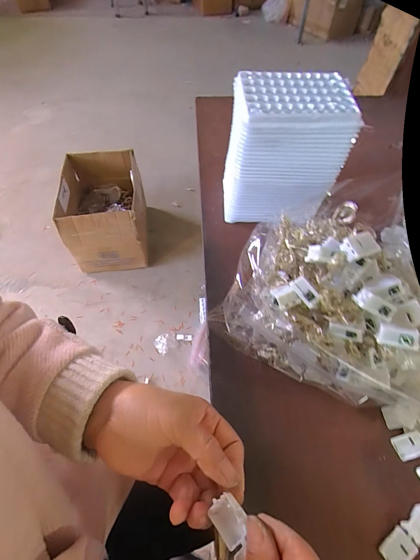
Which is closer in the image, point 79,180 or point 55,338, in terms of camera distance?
point 55,338

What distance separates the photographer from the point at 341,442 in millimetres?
296

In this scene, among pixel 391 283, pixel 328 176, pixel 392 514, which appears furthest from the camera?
pixel 328 176

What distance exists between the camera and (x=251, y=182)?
37.4 centimetres

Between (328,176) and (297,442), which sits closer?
(297,442)

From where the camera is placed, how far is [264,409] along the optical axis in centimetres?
30.9

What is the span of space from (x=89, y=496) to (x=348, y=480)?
0.258 meters

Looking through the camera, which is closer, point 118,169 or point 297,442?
point 297,442

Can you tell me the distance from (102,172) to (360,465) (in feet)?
4.210

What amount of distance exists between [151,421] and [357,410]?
22.4cm

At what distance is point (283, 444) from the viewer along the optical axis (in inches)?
11.59

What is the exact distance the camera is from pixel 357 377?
26.6cm

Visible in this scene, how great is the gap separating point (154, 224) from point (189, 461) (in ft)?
4.044

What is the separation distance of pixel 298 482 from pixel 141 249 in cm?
97.0

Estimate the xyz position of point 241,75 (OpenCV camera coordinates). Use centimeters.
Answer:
(3.6, -23.4, 33.7)

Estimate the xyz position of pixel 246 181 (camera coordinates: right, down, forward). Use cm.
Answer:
(4.6, -12.5, 37.2)

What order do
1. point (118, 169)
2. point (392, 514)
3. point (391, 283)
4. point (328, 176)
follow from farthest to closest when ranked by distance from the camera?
point (118, 169) > point (328, 176) > point (392, 514) > point (391, 283)

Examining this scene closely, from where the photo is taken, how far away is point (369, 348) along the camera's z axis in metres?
0.249

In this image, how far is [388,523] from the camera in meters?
0.261

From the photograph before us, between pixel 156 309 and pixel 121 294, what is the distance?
0.158m

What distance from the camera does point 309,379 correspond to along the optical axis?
0.304 m

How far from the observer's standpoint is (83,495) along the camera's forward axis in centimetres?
29.4

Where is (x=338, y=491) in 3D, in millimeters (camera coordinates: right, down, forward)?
(120, 199, 275)
